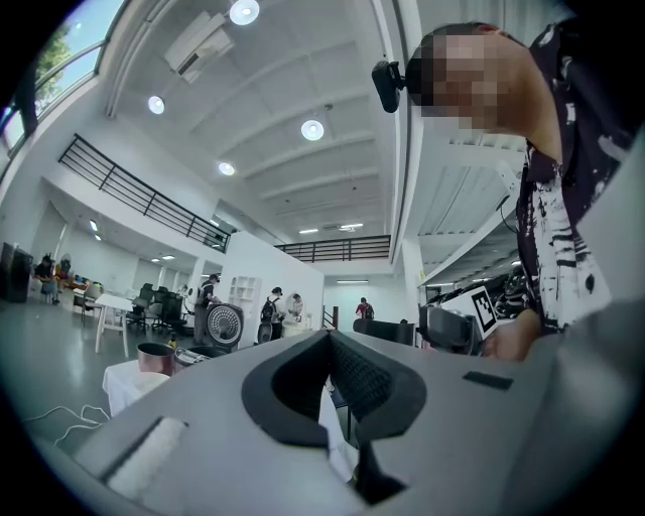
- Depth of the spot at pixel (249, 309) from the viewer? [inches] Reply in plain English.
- The camera is separated from the spot at pixel (249, 309) by 147.1 in.
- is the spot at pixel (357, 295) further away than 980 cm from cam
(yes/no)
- No.
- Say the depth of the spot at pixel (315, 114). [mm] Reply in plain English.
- Relative to the camera, the spot at pixel (315, 114) sits at a depth of 3435 mm.
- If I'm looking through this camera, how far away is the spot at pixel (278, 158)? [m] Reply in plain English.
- The spot at pixel (278, 158) lies at roughly 4.969 m from the camera.
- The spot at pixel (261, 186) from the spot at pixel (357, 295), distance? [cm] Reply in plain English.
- The segment joining the spot at pixel (261, 186) and the spot at pixel (357, 295) has a length of 621.0 cm.
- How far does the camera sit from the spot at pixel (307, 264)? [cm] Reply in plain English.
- The camera sees the spot at pixel (307, 264) at a depth of 562.8 cm.
